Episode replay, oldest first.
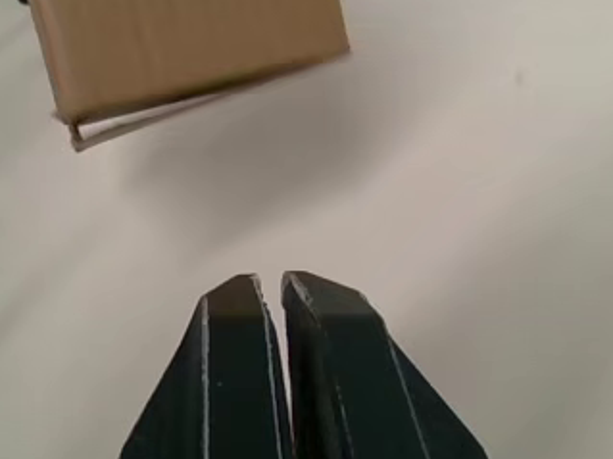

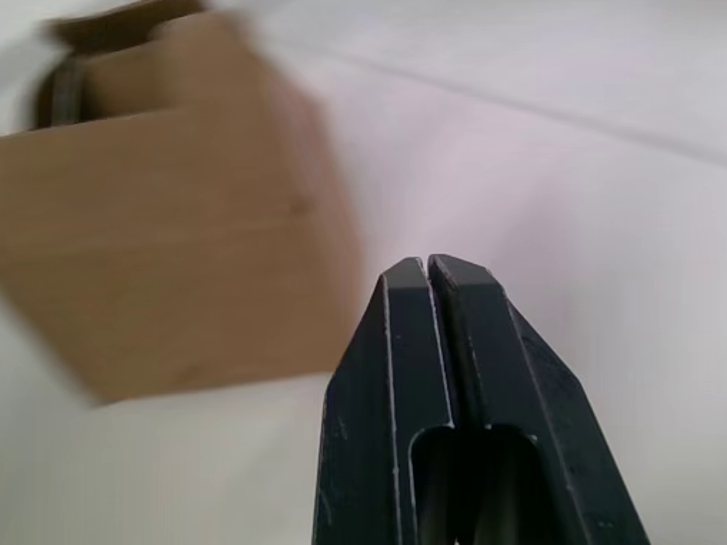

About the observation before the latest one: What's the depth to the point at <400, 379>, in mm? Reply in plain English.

Roughly 73 mm.

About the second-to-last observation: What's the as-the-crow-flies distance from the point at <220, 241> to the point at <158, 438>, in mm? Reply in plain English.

Around 188 mm.

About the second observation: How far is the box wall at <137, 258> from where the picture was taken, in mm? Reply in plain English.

The depth is 157 mm.

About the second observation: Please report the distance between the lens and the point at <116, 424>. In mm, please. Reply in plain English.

Approximately 193 mm.

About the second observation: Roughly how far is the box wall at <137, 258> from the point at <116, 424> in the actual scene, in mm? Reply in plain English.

Straight line: 70 mm.

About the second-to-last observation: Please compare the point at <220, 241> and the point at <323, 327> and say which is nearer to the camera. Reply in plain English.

The point at <323, 327> is closer.

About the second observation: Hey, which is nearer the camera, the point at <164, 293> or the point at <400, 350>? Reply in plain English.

The point at <400, 350> is nearer the lens.

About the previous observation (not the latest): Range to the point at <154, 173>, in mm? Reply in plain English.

283 mm from the camera.

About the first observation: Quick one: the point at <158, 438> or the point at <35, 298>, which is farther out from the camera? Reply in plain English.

Looks like the point at <35, 298>.

